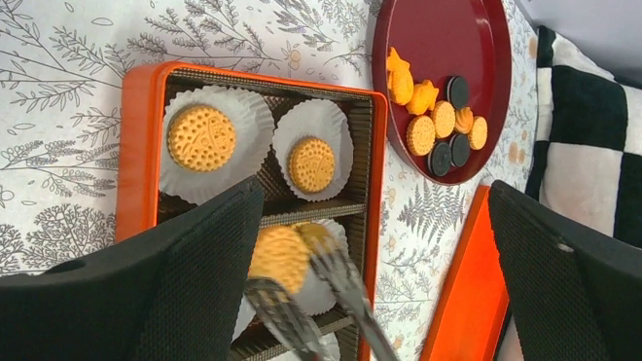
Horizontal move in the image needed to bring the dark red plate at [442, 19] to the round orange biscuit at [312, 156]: left.
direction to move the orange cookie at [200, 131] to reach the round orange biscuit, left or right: right
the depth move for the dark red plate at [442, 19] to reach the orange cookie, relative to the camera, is closer
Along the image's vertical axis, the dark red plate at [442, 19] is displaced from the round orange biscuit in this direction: up.
